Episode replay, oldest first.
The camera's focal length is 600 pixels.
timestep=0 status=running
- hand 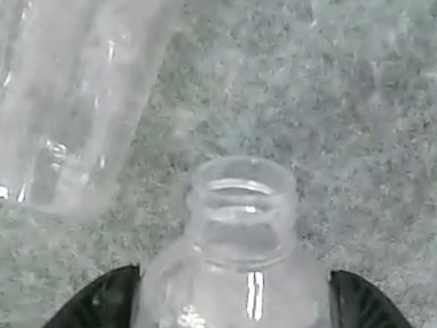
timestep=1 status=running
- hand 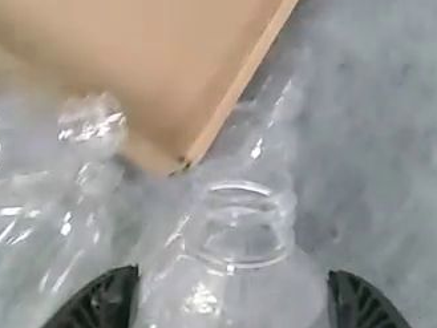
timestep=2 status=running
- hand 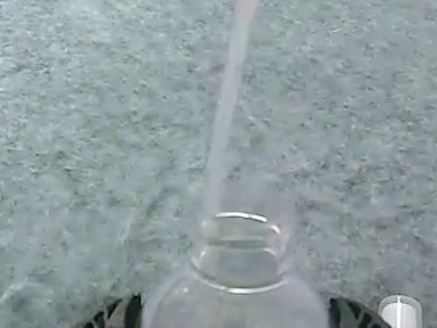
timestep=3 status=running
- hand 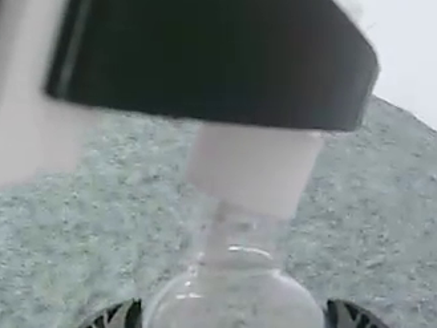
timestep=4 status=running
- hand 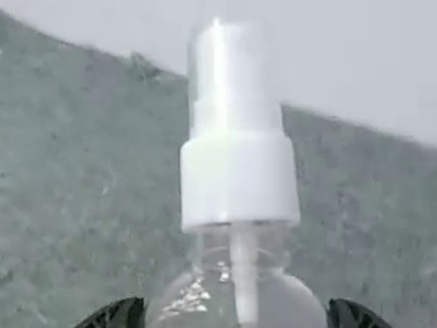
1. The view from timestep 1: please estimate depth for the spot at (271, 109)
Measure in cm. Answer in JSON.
{"value_cm": 27.0}
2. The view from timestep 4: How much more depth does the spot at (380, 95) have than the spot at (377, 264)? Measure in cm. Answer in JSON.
{"value_cm": 11.3}
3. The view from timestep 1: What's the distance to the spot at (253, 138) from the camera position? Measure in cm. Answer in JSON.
{"value_cm": 26.5}
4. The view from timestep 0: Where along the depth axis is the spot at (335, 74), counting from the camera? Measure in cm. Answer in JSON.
{"value_cm": 18.6}
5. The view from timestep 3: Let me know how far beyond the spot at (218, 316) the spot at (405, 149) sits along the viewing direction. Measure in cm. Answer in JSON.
{"value_cm": 39.2}
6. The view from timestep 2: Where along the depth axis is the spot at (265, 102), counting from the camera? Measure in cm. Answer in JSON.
{"value_cm": 29.2}
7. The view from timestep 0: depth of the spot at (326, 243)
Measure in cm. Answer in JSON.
{"value_cm": 19.7}
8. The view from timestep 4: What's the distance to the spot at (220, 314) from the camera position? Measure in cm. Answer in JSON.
{"value_cm": 11.7}
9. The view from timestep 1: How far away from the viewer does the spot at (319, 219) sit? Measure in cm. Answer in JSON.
{"value_cm": 26.8}
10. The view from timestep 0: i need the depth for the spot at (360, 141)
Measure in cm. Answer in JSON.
{"value_cm": 19.1}
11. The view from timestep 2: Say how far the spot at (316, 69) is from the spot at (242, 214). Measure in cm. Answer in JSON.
{"value_cm": 10.4}
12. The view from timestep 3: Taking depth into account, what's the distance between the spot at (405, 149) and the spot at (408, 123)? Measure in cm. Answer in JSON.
{"value_cm": 4.3}
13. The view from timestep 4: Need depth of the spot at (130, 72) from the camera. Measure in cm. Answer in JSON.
{"value_cm": 67.4}
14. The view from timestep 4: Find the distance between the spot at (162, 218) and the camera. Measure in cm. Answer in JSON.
{"value_cm": 48.6}
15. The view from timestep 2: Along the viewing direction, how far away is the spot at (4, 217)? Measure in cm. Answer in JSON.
{"value_cm": 23.8}
